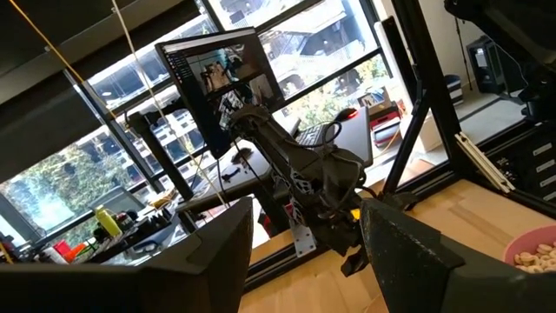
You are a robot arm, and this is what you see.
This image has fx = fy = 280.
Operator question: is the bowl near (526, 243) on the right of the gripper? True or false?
true

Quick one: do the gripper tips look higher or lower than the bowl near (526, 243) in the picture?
higher

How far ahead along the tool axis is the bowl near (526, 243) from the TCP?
around 22.7 cm

